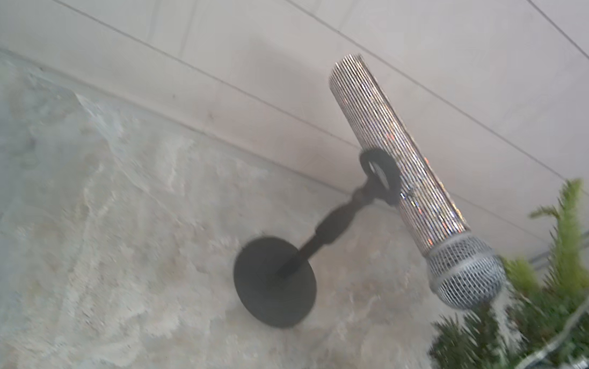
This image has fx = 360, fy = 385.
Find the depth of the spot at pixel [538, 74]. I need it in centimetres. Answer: 52.1 centimetres
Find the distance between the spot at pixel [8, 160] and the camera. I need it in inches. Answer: 14.2 inches
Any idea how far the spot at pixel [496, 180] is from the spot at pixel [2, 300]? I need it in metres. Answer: 0.720 metres
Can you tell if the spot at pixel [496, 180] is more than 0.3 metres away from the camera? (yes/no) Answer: yes
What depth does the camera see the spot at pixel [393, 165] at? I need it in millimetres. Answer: 291 millimetres
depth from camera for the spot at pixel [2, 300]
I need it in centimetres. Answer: 28.7 centimetres
